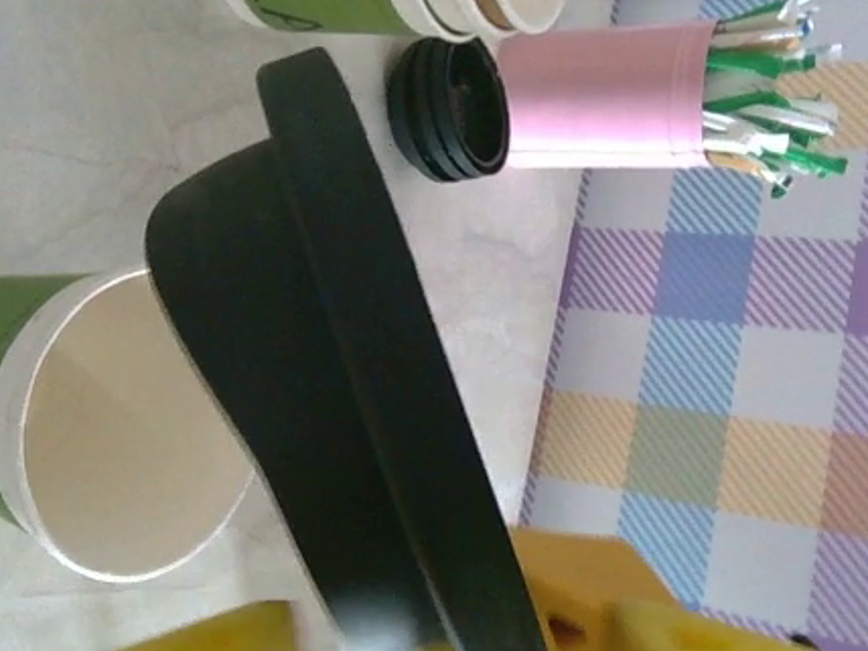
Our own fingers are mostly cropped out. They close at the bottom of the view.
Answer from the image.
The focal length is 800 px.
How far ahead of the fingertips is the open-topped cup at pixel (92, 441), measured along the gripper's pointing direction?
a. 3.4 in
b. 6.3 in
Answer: b
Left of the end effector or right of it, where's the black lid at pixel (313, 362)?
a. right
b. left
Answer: b
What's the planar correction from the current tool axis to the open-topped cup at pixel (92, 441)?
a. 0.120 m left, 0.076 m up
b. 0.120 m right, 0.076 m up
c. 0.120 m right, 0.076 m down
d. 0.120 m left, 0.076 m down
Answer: d
